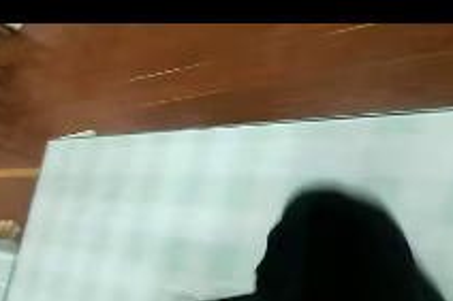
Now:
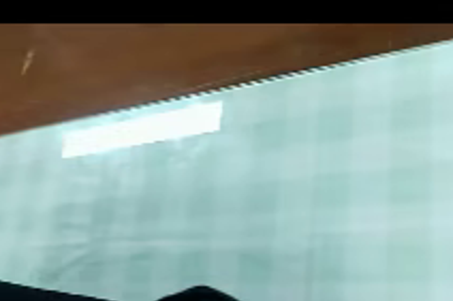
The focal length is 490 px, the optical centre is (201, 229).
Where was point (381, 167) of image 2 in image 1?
out of view
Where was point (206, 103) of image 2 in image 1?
[371, 129]
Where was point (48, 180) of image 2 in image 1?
[158, 199]
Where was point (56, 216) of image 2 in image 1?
[165, 249]
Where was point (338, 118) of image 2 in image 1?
out of view
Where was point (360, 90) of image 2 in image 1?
out of view
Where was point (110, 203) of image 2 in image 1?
[228, 250]
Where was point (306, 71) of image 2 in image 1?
out of view
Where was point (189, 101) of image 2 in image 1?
[345, 122]
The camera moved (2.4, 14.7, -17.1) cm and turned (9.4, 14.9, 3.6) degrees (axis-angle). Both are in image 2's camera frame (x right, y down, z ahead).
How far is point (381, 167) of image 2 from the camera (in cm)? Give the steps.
Match in image 1: out of view, so can't triangulate
Estimated depth ≈ 50.1 cm
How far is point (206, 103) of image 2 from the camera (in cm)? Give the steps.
Match in image 1: (371, 129)
Lens distortion: small
Corrected for the turn = (371, 129) rotated by (-9.4, -14.9, -3.6) degrees = (232, 208)
Parallax in y = 208 − 103 = 105 px
Pixels from centre = 208 − 229 = -21 px
Depth = (focal length × move down − pixels from centre × move ahead) ÷ parallax = (490 × 14.7 − (-21) × (-17.1)) ÷ 105 = (7203 − 359.1) ÷ 105 = 6843.9 ÷ 105 = 65.2 cm
